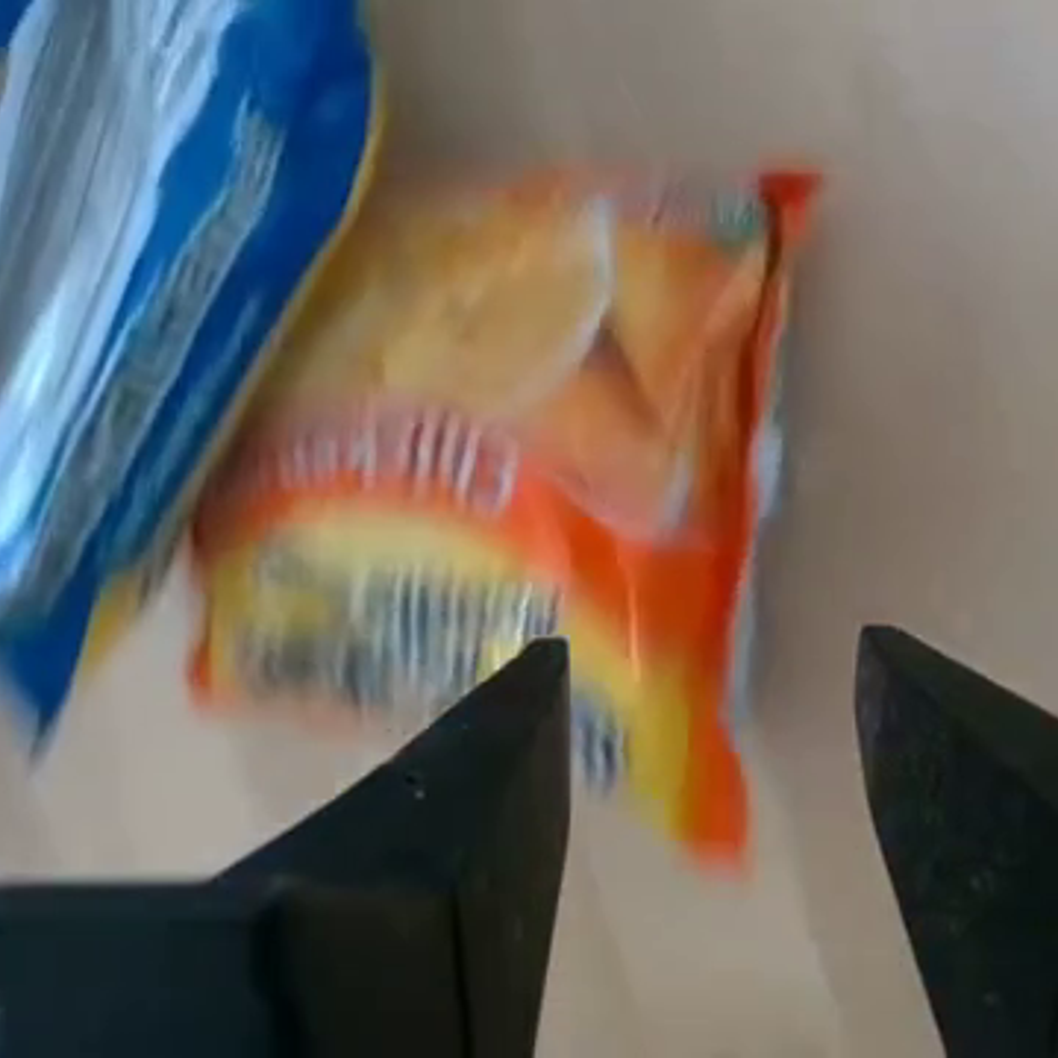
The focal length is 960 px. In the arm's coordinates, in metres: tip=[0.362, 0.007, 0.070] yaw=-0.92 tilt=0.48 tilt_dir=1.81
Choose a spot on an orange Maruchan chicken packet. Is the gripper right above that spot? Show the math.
Orange Maruchan chicken packet: pixel (489, 486)
Where the gripper would land: (858, 562)
Error right in the picture ≈ -0.048 m
Error up in the picture ≈ 0.018 m
Picture right, in the arm's axes = (cos(yaw), sin(yaw)) = (cos(-0.92), sin(-0.92)) = (0.606, -0.796)
Picture up, in the arm's axes = (-sin(yaw), cos(yaw)) = (0.796, 0.606)
Move = error right × picture right + error up × picture up = -0.048 × (0.606, -0.796) + 0.018 × (0.796, 0.606) = (-0.015, 0.049) m
Goal = tip + move = (0.362, 0.007) + (-0.015, 0.049) = (0.347, 0.056) m
Length of the move = √((-0.015)² + 0.049²) = 0.051 m
Lined up (within 0.02 m)? 0.051 ≥ 0.02, so no
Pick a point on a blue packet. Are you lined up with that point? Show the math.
Blue packet: pixel (183, 130)
Where the gripper would land: (858, 562)
Error right in the picture ≈ -0.088 m
Error up in the picture ≈ 0.072 m
Picture right, in the arm's axes = (cos(yaw), sin(yaw)) = (cos(-0.92), sin(-0.92)) = (0.606, -0.796)
Picture up, in the arm's axes = (-sin(yaw), cos(yaw)) = (0.796, 0.606)
Move = error right × picture right + error up × picture up = -0.088 × (0.606, -0.796) + 0.072 × (0.796, 0.606) = (0.004, 0.114) m
Goal = tip + move = (0.362, 0.007) + (0.004, 0.114) = (0.366, 0.121) m
Length of the move = √(0.004² + 0.114²) = 0.114 m
Lined up (within 0.02 m)? 0.114 ≥ 0.02, so no
